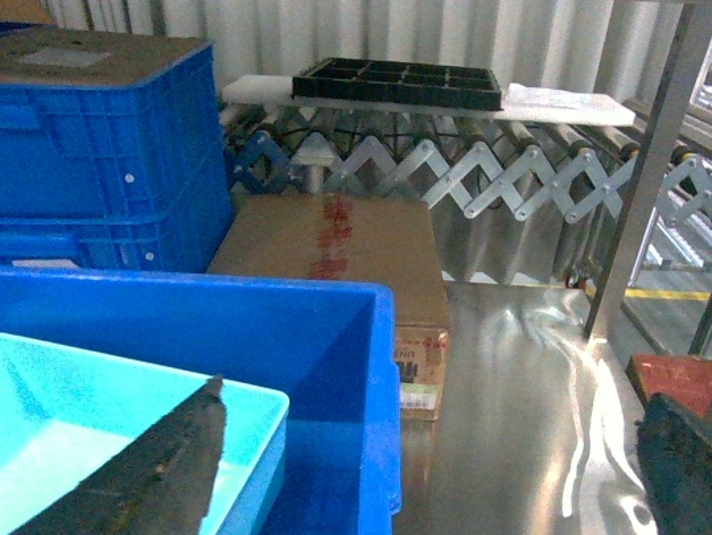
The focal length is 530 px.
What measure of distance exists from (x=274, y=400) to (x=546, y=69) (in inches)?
61.00

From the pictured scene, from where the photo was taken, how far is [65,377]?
53.3cm

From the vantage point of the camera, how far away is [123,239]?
0.691 meters

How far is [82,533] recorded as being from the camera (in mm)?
64

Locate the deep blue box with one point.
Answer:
(151, 305)

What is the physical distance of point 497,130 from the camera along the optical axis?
1.207 m

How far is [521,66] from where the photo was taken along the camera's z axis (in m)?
1.708

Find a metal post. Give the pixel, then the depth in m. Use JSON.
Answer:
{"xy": [638, 178], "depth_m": 0.865}

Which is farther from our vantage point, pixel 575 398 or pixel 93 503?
pixel 575 398

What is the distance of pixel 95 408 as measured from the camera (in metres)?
0.543

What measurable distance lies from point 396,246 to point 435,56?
998mm

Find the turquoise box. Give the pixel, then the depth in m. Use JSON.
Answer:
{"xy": [29, 418], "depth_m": 0.567}

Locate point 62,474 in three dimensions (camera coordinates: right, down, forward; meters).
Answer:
(-0.285, 0.203, 0.517)

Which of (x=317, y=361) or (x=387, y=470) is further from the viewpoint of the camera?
(x=317, y=361)

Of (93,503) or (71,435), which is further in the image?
(71,435)

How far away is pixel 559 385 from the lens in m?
0.918

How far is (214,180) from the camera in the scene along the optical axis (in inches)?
37.60

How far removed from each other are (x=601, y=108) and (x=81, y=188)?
115.8 cm

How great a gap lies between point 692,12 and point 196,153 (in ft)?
2.510

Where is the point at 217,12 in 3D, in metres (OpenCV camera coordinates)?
(-0.436, -0.802, 1.692)
